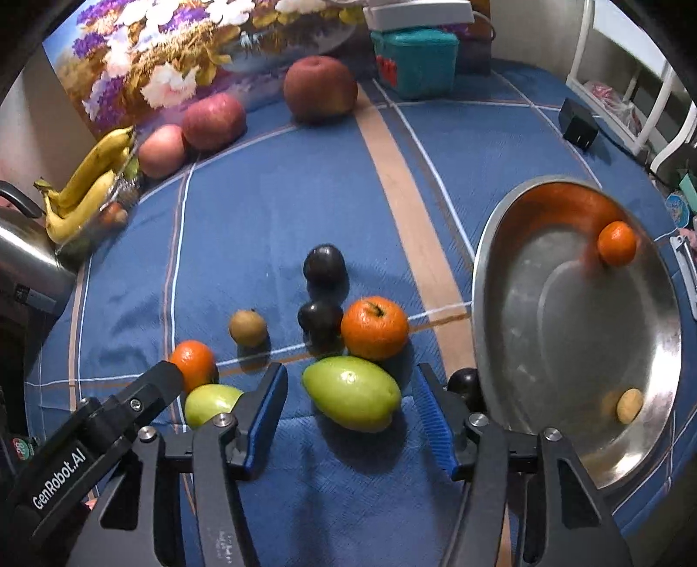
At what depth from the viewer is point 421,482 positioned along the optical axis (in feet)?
0.42

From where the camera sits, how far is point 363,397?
0.12m

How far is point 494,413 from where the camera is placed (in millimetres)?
108

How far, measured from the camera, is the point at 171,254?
0.702ft

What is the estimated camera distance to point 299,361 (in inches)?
6.49

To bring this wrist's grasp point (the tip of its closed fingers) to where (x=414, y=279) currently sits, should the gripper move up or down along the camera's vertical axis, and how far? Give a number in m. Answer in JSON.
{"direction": "up", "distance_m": 0.050}

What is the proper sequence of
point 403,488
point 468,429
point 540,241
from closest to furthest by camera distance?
point 468,429 → point 403,488 → point 540,241

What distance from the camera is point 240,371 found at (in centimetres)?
16.9

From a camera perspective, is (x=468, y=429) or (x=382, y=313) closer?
(x=468, y=429)

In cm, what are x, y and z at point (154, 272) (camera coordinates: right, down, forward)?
(-19.0, -2.7, 21.1)

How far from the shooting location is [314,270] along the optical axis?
16.4 cm

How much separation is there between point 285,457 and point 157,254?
0.22 metres

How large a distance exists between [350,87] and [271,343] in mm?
250

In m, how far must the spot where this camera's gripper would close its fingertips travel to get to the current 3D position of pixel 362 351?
0.01

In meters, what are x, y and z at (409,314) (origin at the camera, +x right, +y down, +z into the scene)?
(0.038, 0.009, 0.162)

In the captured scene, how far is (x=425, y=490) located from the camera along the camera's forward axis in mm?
127

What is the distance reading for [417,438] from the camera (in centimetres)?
13.9

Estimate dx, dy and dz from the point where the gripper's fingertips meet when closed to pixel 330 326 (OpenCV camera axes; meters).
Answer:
(-0.011, -0.021, 0.025)

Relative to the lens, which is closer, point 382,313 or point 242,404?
point 242,404

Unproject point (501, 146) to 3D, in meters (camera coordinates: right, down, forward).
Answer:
(0.149, -0.149, 0.196)

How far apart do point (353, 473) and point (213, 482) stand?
0.11 m

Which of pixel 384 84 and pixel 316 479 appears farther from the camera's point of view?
pixel 384 84

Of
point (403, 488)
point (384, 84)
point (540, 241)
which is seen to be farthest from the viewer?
point (384, 84)

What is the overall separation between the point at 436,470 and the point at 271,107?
409 millimetres

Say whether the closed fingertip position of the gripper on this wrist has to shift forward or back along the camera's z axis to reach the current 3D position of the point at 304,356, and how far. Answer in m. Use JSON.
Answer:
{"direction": "forward", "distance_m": 0.036}

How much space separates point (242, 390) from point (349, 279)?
0.10 m

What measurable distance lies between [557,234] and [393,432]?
0.19m
